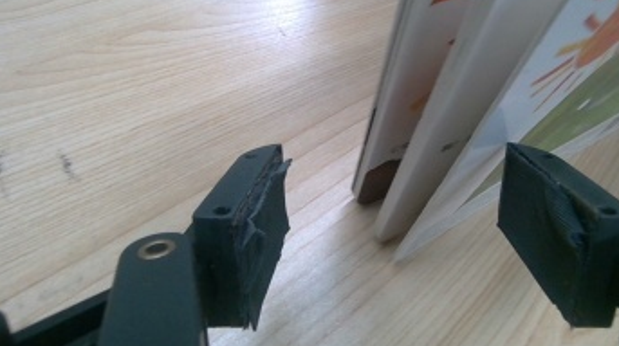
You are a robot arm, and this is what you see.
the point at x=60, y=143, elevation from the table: 0.0 cm.
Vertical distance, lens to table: 14.4 cm.
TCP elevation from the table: 5.0 cm.
